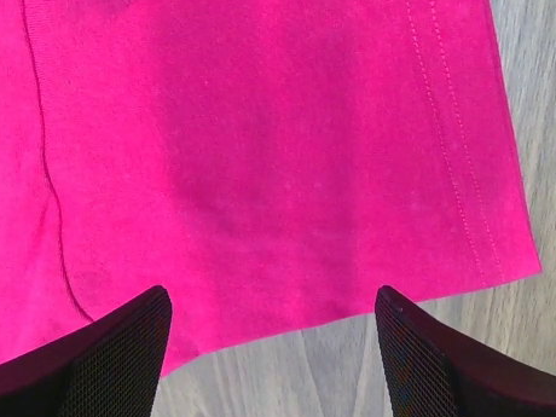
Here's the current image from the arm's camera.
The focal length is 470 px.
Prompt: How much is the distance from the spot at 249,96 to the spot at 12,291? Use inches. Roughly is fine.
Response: 6

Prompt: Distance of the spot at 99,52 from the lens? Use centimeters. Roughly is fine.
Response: 16

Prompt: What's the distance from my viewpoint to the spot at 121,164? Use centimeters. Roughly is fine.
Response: 18

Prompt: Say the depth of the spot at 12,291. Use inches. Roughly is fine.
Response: 8

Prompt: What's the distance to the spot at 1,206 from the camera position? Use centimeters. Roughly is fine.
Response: 19

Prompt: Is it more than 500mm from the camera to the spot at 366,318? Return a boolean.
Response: false

